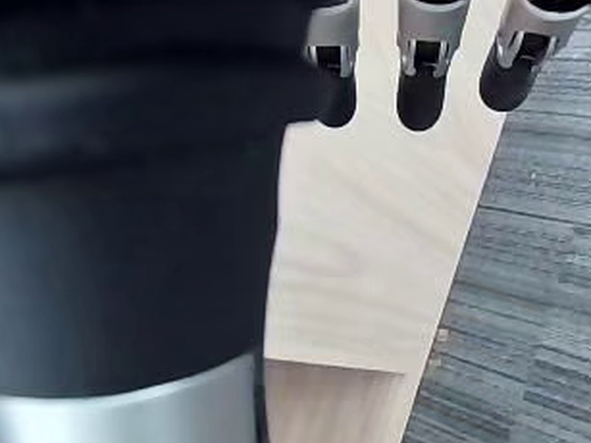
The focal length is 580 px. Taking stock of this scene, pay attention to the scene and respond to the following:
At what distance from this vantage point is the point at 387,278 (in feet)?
1.698

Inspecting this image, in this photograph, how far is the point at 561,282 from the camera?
0.594m

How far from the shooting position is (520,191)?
0.645 metres

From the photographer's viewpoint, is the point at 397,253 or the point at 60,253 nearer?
the point at 60,253

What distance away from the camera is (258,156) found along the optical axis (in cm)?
6.3

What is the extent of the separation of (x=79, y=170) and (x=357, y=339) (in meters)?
0.463

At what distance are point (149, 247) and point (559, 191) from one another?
641mm

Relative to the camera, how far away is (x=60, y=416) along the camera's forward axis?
0.058 metres

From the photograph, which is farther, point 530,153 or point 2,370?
point 530,153

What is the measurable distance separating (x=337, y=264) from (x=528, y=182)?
317 mm

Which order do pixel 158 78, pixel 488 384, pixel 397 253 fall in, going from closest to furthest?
pixel 158 78, pixel 397 253, pixel 488 384

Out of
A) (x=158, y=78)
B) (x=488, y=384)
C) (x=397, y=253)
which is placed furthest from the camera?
(x=488, y=384)

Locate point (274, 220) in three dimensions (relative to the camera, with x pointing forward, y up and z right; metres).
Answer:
(0.070, 0.000, -0.003)

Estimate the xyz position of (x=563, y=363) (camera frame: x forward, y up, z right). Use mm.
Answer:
(572, -147, 278)

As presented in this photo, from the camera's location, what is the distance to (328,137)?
0.396 meters

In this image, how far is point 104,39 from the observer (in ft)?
0.166

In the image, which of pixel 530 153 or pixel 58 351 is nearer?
pixel 58 351

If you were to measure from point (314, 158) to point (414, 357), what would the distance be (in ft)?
1.050

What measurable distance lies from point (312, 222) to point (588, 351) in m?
0.353

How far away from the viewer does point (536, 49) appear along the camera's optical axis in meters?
0.155

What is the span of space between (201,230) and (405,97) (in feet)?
0.439

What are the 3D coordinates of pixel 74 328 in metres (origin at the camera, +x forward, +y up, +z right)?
(0.056, -0.010, -0.021)

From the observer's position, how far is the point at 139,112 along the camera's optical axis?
0.172 feet
